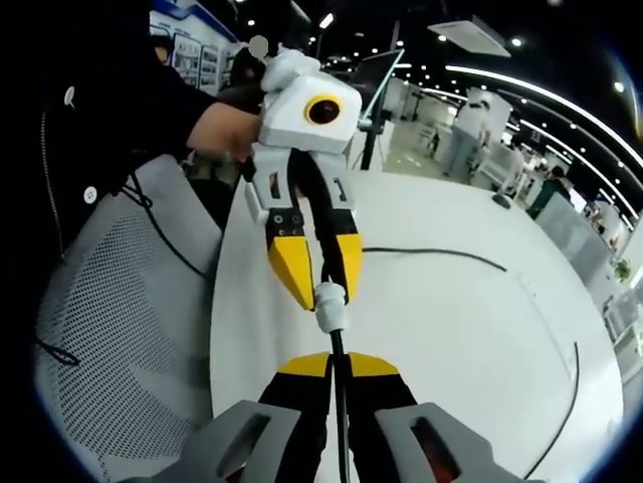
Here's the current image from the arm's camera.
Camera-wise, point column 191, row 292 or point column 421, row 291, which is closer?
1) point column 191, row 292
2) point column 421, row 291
1) point column 191, row 292
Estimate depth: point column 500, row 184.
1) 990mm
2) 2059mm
2) 2059mm
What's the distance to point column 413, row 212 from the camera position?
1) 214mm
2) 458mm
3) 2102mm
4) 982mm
2) 458mm
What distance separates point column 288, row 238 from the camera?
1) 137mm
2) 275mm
1) 137mm
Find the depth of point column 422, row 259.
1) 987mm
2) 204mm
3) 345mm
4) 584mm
3) 345mm
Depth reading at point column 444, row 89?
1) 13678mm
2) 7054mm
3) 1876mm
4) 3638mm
4) 3638mm
